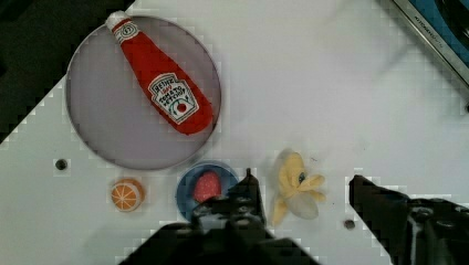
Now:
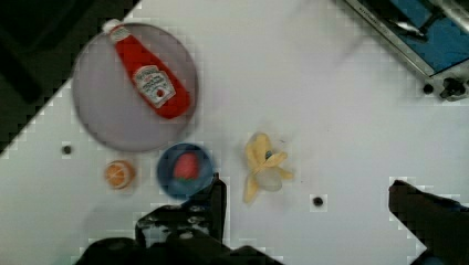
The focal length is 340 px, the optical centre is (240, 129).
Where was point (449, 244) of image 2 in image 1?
on the gripper
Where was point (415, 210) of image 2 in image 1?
on the gripper
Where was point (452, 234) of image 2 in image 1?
on the gripper
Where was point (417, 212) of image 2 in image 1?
on the gripper
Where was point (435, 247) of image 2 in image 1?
on the gripper
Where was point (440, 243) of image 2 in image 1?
on the gripper
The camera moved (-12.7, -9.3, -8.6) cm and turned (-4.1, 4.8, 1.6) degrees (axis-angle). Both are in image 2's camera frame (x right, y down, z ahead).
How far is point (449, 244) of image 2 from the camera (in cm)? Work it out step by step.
Match in image 1: it moves with the camera, so can't triangulate
Estimated depth ≈ 12.3 cm
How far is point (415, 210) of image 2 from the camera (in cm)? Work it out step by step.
Match in image 1: it moves with the camera, so can't triangulate
Estimated depth ≈ 14.7 cm
